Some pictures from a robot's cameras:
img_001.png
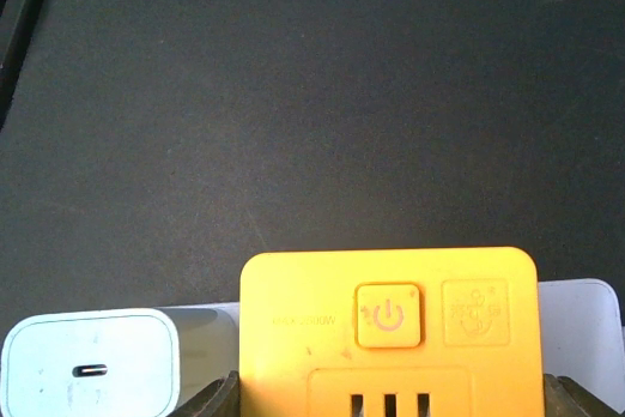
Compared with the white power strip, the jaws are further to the left in the image.
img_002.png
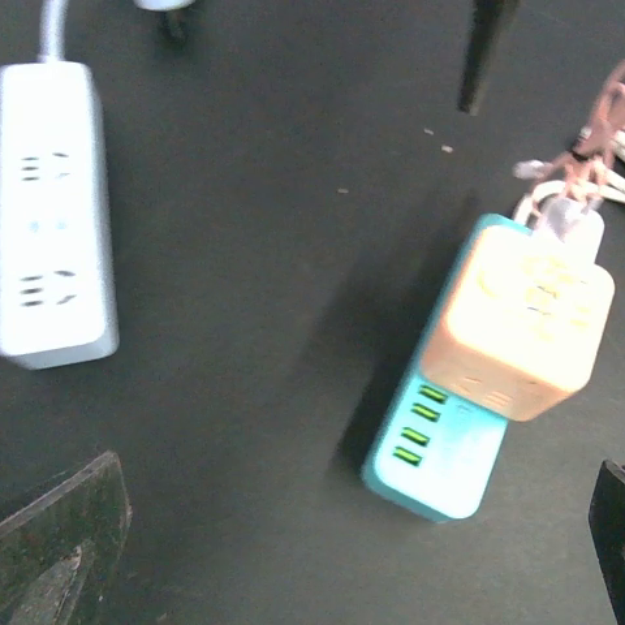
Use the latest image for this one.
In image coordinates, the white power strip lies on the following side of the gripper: left.
